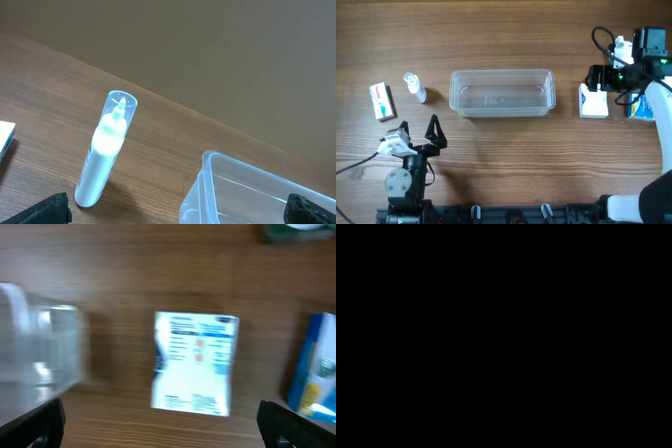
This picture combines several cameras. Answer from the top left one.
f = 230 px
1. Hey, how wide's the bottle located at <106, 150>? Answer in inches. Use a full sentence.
The real-world width of the bottle located at <106, 150> is close to 1.1 inches.
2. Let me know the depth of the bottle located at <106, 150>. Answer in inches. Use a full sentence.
Relative to the camera, the bottle located at <106, 150> sits at a depth of 8.5 inches.
